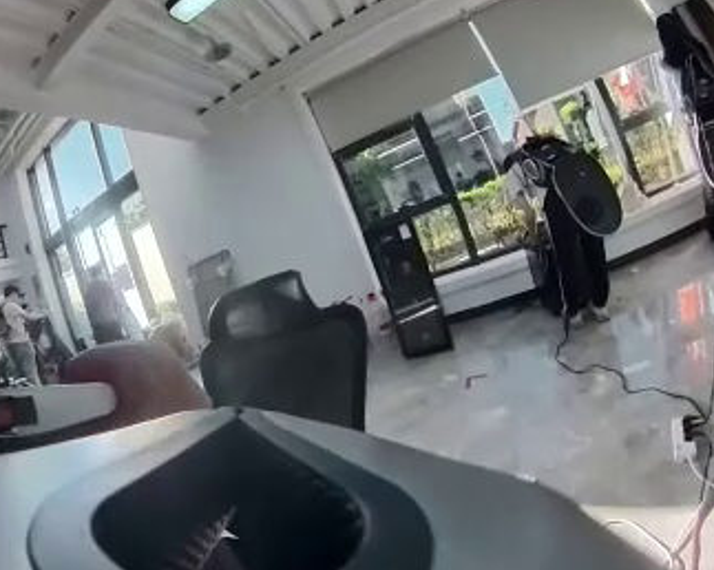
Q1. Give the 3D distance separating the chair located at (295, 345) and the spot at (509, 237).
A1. About 2912 mm

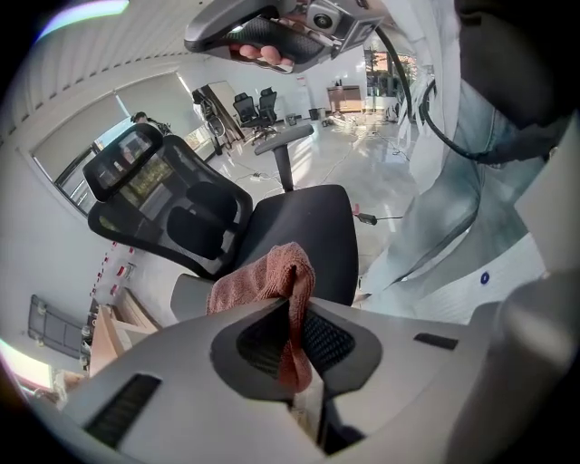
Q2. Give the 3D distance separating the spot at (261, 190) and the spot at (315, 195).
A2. About 1159 mm

